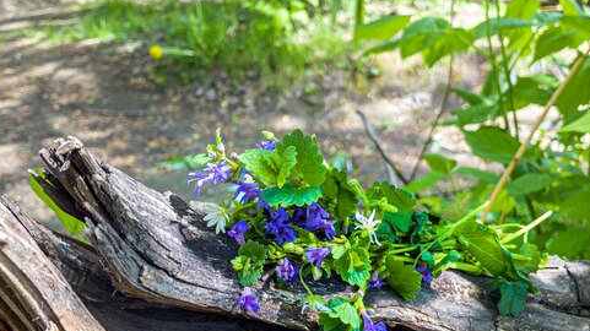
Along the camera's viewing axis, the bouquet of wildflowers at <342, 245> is 55.4 centimetres out.
